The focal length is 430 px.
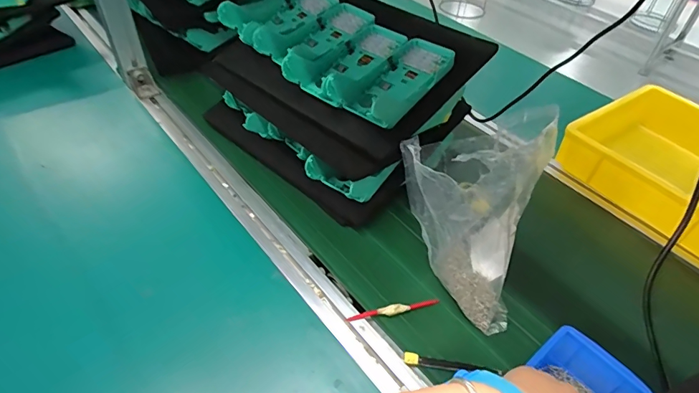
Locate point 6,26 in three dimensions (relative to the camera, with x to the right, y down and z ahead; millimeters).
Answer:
(-612, -305, 821)

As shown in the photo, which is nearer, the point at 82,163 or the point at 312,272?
the point at 312,272

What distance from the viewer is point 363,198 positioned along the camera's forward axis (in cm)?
56.1

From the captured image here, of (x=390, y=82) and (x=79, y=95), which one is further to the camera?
(x=79, y=95)

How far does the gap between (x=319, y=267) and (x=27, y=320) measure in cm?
93.5

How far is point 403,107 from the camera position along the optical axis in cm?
53.2

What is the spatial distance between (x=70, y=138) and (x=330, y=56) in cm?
56.4

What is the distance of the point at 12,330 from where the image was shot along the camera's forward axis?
3.565 ft

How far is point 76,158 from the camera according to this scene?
0.896m

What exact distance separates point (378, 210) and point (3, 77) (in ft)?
2.338

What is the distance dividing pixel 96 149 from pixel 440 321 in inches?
29.80

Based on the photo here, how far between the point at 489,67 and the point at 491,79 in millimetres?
44

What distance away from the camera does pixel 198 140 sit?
72.5 cm

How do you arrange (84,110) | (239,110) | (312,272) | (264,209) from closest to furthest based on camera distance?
1. (312,272)
2. (264,209)
3. (239,110)
4. (84,110)

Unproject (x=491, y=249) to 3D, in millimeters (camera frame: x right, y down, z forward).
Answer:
(184, 68, 536)

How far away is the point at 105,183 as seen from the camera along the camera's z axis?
3.157 feet

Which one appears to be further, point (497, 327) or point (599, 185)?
point (599, 185)

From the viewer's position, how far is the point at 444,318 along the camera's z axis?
0.549 m

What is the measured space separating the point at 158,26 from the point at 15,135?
0.334m

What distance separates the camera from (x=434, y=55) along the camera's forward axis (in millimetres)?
578

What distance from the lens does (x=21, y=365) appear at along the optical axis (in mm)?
1078

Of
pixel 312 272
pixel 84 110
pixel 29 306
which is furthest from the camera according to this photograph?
pixel 29 306

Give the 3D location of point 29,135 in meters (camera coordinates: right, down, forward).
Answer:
(-0.582, -0.110, 0.828)
